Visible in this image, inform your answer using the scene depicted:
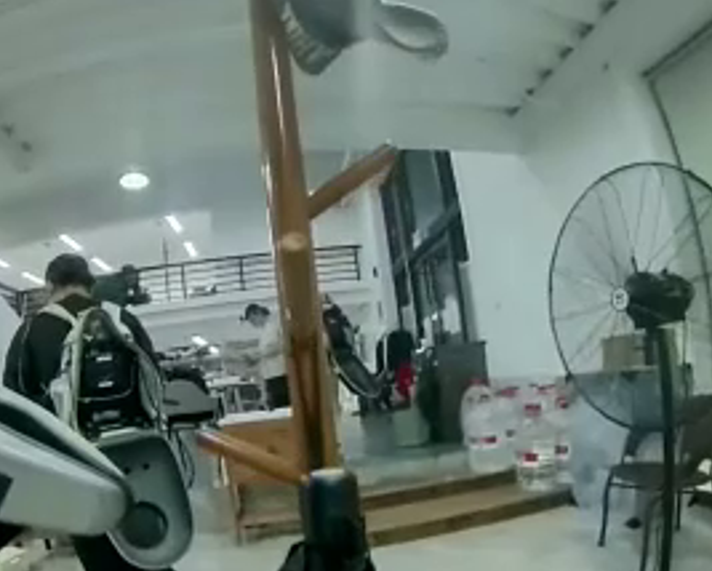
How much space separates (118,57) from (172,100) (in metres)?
0.50

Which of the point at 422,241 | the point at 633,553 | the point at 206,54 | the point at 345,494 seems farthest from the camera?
the point at 422,241

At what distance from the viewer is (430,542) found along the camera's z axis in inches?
69.23

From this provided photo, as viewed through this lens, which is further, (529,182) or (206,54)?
(529,182)

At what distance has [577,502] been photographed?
199.5 centimetres

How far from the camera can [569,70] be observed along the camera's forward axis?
9.000 feet

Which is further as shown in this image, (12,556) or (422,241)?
(422,241)

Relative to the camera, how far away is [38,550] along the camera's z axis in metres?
1.79

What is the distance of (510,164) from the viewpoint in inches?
141.69

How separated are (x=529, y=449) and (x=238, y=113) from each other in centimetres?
301.9

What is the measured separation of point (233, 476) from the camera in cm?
203.6

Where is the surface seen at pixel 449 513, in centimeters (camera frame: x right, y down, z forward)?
(54.8, 123.5, 196.5)

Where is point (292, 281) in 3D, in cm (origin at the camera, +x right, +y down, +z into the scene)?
(-4.8, -0.4, 31.0)

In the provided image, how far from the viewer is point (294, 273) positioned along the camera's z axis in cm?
31.1

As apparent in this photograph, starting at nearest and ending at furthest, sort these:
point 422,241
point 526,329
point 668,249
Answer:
point 668,249 < point 526,329 < point 422,241

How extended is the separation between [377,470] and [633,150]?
2638 millimetres

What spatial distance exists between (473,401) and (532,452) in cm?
56.9

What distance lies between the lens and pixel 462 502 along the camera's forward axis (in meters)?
2.09

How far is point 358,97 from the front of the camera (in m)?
3.01

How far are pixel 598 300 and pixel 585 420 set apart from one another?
117.5cm

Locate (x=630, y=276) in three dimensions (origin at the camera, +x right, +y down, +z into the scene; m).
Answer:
(0.840, -0.070, 1.153)

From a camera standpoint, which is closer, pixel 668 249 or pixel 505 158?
pixel 668 249

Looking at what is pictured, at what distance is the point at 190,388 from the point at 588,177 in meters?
3.31
